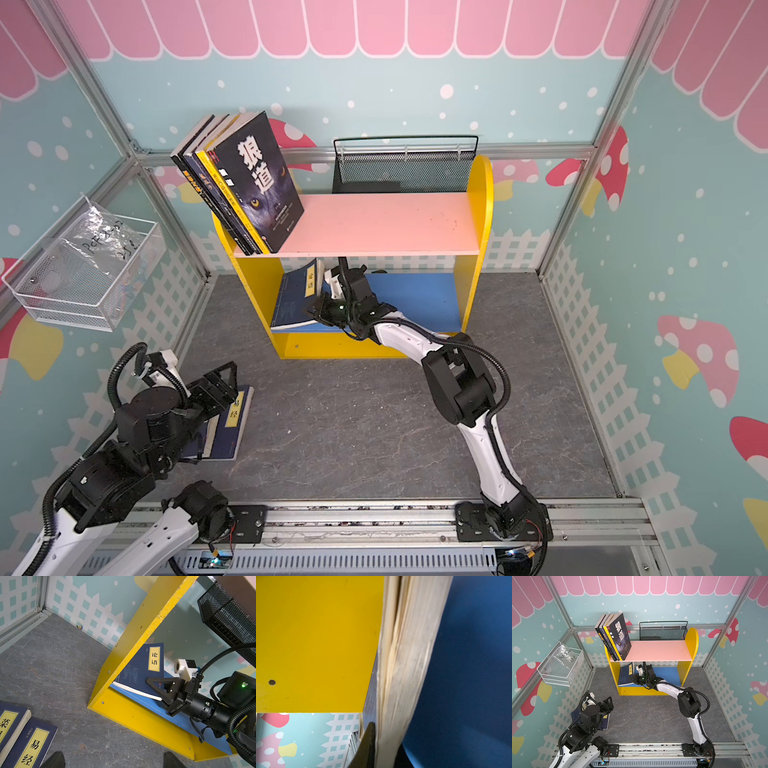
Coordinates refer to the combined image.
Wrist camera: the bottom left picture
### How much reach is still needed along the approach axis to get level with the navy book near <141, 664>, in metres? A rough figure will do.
The navy book near <141, 664> is 0.29 metres ahead.

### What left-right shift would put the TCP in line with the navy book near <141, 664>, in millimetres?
About 86 millimetres to the right.

